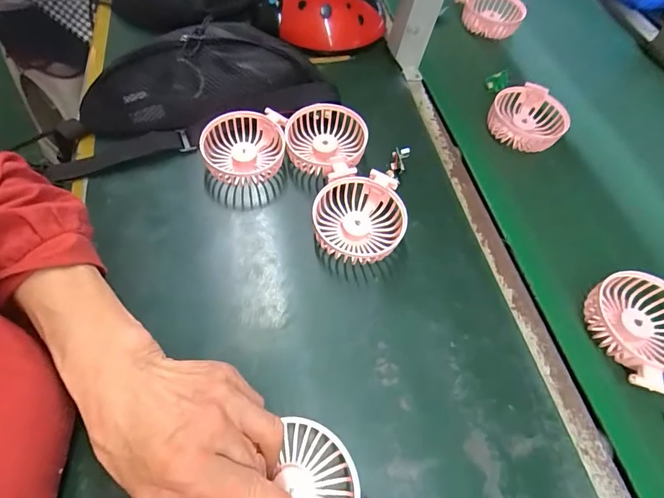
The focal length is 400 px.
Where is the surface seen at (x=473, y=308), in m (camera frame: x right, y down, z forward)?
(0.129, 0.055, 0.384)

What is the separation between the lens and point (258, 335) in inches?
13.65

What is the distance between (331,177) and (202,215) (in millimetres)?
139

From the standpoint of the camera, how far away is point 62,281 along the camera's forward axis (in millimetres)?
262

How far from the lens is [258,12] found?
541mm

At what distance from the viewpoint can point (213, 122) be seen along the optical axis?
40.9 centimetres

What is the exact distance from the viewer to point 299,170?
43.8cm

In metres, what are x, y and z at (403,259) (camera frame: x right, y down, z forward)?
(0.070, 0.010, 0.403)

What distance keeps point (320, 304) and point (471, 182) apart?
9.25 inches

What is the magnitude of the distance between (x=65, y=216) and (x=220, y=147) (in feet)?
0.607

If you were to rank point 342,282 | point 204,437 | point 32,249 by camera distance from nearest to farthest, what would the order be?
point 204,437
point 32,249
point 342,282

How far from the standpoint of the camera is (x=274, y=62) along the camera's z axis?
1.432 feet

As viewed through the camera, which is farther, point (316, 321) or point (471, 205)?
point (471, 205)

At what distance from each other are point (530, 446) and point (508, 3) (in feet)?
2.047

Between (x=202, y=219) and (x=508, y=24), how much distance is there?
1.720ft

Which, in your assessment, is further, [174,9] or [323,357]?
[174,9]

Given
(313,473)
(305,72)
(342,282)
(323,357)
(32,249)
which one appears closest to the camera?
(32,249)

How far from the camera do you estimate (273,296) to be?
369 mm

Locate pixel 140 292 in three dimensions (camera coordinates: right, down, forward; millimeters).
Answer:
(-180, 40, 358)

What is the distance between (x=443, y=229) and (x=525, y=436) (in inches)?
7.67

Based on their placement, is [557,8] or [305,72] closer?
[305,72]

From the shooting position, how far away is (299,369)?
336 mm

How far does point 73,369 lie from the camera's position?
236 millimetres
